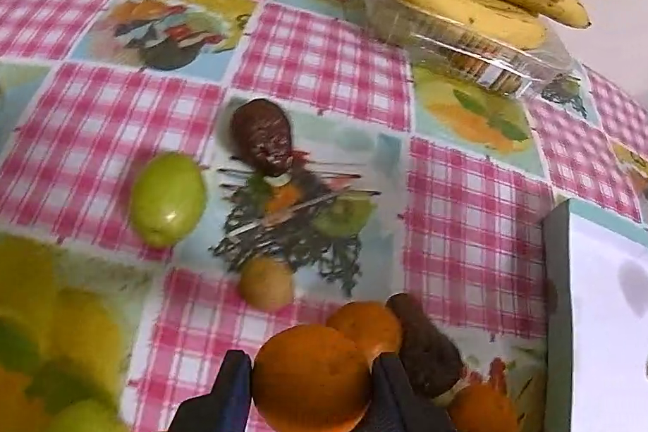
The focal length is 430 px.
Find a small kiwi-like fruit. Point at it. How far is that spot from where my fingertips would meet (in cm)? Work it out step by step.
Where the fingertips would meet: pixel (304, 359), depth ~ 13.1 cm
Small kiwi-like fruit: pixel (266, 282), depth ~ 19.7 cm
Forward = object depth - fingertip depth = 19.7 - 13.1 = 6.6 cm
Right of the fingertips ~ -1.8 cm
Down from the fingertips ~ -1.8 cm
Distance = sqrt(forward**2 + right**2 + down**2) = sqrt(6.6**2 + (-1.8)**2 + (-1.8)**2) = 7.1 cm
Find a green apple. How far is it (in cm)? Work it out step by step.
Position in the image: (167, 198)
Edge pixels: (168, 151), (168, 249)
Apparent size = 249 - 151 = 98 px
Actual size ~ 4.7 cm
Distance from the camera = focal length * actual size / apparent size = 430 * 4.7 / 98 = 20.6 cm
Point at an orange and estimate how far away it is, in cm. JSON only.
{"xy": [312, 381], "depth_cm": 11.3}
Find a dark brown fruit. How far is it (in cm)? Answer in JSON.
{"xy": [430, 352], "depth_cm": 19.2}
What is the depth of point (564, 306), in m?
0.221
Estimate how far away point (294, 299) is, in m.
0.218
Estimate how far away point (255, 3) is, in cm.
31.8
